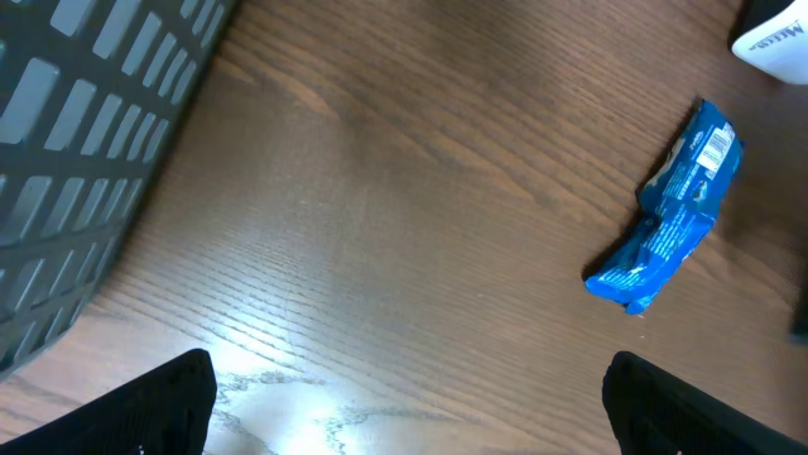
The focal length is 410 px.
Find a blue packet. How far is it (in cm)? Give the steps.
Position in the image: (683, 194)
Edges: (615, 299), (731, 128)
Size in pixels = √((731 − 615)² + (299 − 128)²) = 207 px
True size ≈ 15.8 cm
Distance = focal length × true size / size in pixels = 410 × 15.8 / 207 = 31.3 cm
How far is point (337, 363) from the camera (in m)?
0.301
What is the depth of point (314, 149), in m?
0.287
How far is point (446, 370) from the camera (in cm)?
31.6
